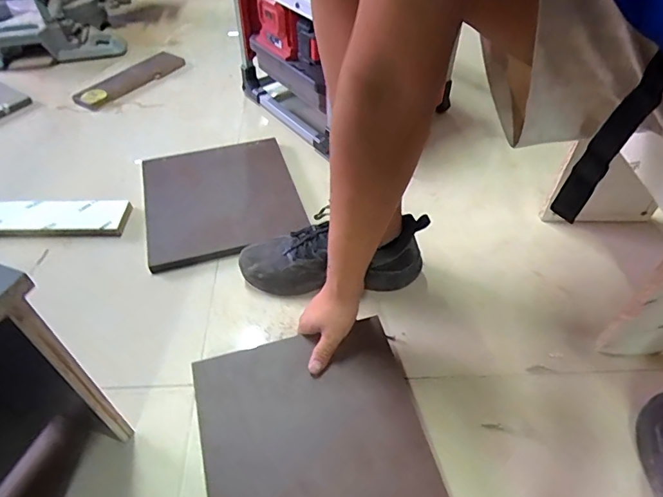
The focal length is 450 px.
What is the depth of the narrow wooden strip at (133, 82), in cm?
121.5
